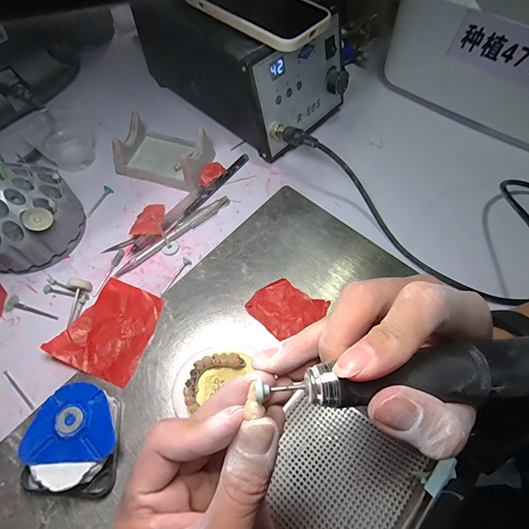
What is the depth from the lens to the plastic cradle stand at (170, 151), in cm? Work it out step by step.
Edge pixels: (115, 140), (208, 163)
Real size across the view: about 10.9 cm
Size in pixels = sqrt((208 - 115)^2 + (163 - 140)^2) = 96 px
Focal length: about 330 px
Depth = focal length * real size / size in pixels = 330 * 10.9 / 96 = 37.5 cm
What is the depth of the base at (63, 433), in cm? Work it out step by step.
Edge pixels: (78, 381), (78, 497)
Real size across the view: about 8.6 cm
Size in pixels = 497 - 381 = 116 px
Depth = focal length * real size / size in pixels = 330 * 8.6 / 116 = 24.5 cm
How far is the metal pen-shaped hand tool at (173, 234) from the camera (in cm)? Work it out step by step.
Edge pixels: (114, 277), (228, 198)
Real size across the view: about 14.4 cm
Size in pixels = sqrt((228 - 114)^2 + (277 - 198)^2) = 139 px
Depth = focal length * real size / size in pixels = 330 * 14.4 / 139 = 34.2 cm
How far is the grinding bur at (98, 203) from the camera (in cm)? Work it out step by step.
Edge pixels: (112, 189), (86, 217)
Real size across the view: about 4.2 cm
Size in pixels = sqrt((112 - 86)^2 + (217 - 189)^2) = 38 px
Depth = focal length * real size / size in pixels = 330 * 4.2 / 38 = 36.5 cm
